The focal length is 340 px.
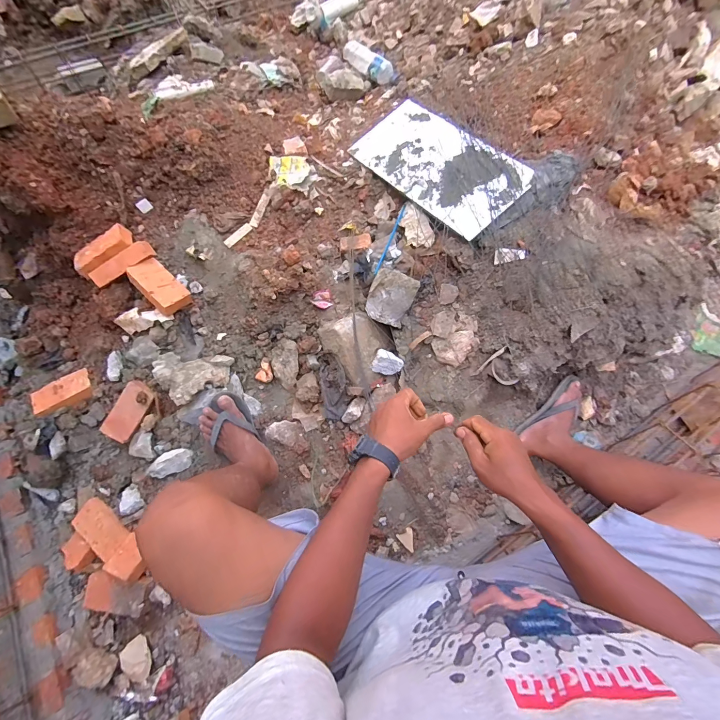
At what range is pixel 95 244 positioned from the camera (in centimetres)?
95.9

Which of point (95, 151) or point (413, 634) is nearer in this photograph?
point (413, 634)

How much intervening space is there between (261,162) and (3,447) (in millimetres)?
1157

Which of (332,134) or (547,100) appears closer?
(547,100)

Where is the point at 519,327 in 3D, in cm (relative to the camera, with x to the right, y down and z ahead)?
(38.7, -7.8, 83.2)

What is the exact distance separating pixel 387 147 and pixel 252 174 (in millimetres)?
407

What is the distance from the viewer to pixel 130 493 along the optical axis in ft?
3.035

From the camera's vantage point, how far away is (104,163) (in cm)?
95.0

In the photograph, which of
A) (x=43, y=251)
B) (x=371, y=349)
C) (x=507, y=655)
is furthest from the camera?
(x=43, y=251)

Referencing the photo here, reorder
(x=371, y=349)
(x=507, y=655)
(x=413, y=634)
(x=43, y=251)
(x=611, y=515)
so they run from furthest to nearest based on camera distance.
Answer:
(x=43, y=251)
(x=371, y=349)
(x=611, y=515)
(x=413, y=634)
(x=507, y=655)

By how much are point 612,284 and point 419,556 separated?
0.799 metres

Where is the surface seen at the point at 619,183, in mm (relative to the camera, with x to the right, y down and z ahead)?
(670, -456, 886)

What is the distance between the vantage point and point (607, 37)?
1030 millimetres

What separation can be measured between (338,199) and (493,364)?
25.25 inches

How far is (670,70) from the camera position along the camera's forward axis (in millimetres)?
1302

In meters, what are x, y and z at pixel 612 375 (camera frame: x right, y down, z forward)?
(0.760, 0.046, 1.028)

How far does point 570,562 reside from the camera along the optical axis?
42.8 centimetres

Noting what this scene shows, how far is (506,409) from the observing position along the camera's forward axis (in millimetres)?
934

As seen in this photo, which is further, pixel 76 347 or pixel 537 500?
pixel 76 347

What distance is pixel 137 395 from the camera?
3.003ft

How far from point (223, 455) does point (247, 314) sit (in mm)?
361

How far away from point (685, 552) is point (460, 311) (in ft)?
1.977

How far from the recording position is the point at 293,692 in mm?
272
